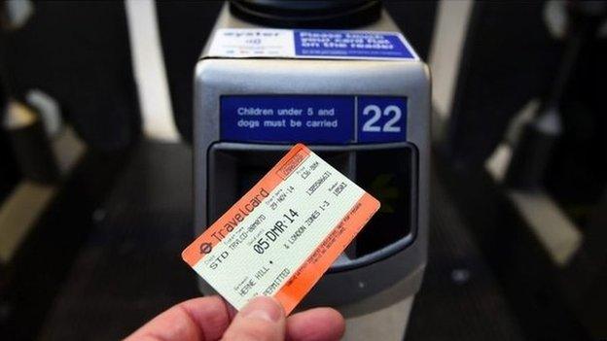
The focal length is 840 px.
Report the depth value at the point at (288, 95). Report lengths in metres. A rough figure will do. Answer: 0.42m
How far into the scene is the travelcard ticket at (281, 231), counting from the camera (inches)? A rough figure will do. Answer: 16in
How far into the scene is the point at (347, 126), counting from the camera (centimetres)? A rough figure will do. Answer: 42cm
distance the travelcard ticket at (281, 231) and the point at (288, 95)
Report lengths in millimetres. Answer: 70mm
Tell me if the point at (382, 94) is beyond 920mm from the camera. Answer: no
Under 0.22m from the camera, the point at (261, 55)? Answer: no
